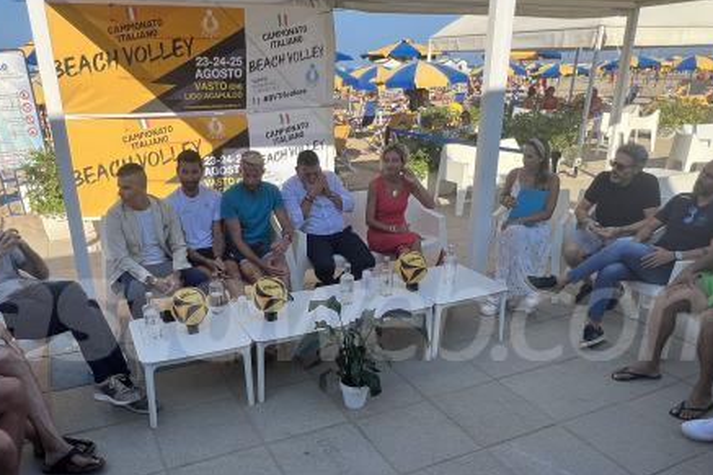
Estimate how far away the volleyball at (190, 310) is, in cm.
310.5
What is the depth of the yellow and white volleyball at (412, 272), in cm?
363.1
